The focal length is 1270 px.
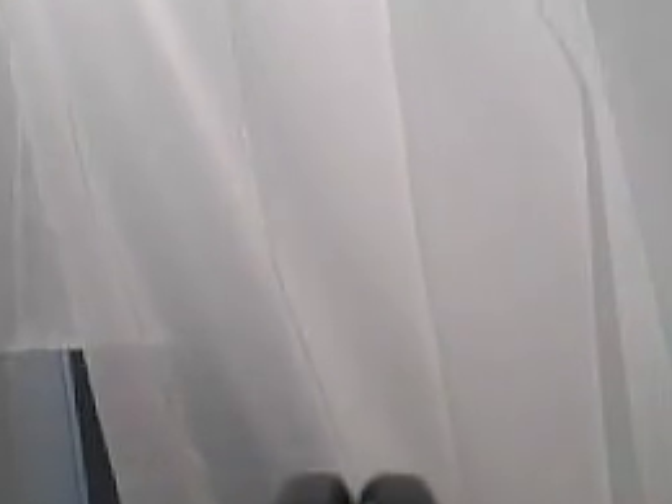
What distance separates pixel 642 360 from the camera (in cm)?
81.6

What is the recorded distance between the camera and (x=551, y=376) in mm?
831

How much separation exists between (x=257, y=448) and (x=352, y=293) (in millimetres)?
144

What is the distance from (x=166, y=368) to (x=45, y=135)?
193 millimetres

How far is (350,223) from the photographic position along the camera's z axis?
2.800 ft

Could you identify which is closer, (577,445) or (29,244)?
(577,445)

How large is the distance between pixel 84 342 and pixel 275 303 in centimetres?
17.2

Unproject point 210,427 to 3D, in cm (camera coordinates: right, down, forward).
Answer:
(-9.2, 12.9, 93.7)

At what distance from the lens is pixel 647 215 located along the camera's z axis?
2.642 feet

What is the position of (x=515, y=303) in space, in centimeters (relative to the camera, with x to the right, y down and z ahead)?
(11.8, 3.4, 83.2)

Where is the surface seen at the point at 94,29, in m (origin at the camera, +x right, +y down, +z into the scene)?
(-0.172, -0.159, 0.907)

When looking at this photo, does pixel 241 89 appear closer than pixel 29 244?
Yes

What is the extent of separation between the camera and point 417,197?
2.757 feet

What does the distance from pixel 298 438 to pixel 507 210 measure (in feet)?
0.721

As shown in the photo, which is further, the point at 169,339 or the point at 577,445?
the point at 169,339

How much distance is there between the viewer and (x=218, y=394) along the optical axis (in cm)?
92.1

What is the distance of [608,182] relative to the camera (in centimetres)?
80.8

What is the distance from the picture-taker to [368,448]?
870 mm

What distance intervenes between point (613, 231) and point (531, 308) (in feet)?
0.241

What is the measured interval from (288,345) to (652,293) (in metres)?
0.248

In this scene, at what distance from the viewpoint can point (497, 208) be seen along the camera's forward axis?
0.828 meters
